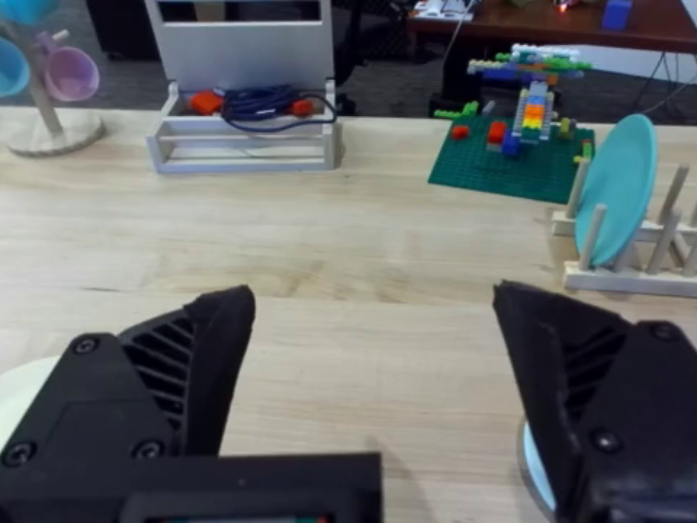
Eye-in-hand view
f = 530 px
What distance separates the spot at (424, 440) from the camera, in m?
0.314 meters or so.
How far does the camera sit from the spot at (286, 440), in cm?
It's roughly 31.8 centimeters from the lens.
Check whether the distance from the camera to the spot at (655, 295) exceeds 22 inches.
nope
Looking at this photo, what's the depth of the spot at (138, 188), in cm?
Its depth is about 53.4 centimeters.
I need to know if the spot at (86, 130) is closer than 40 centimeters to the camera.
nope
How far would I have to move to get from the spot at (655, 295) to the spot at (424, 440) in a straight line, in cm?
Looks like 22.3 centimeters.
